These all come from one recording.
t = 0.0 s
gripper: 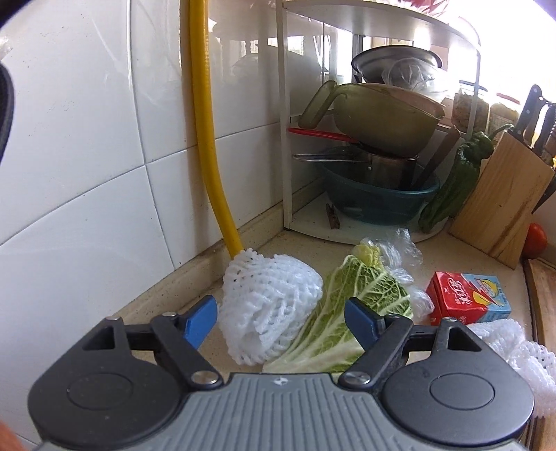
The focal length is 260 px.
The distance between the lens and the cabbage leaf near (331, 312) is 0.238 m.
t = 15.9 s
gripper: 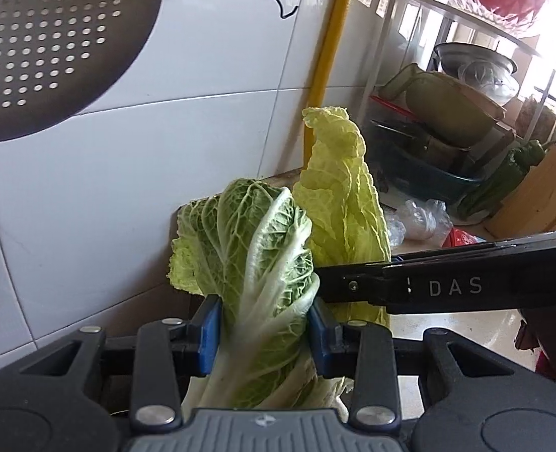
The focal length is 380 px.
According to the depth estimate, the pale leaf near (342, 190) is 0.181 m from the camera.
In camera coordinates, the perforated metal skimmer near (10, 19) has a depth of 0.135 m.
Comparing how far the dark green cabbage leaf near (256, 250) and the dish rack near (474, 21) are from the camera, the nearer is the dark green cabbage leaf.
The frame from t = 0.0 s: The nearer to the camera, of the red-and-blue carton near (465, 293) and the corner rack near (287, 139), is the red-and-blue carton.
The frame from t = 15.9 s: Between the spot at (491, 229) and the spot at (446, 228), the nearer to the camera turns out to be the spot at (446, 228).
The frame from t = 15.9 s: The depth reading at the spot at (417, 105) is 0.569 m.
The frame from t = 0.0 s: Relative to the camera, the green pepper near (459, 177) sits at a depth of 0.335 m.
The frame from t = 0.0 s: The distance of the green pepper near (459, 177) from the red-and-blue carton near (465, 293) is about 0.202 m.
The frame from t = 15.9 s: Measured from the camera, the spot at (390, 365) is 0.080 m away.
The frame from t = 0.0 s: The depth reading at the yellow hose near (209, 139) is 0.237 m.
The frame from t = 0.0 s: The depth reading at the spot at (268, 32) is 0.244 m.
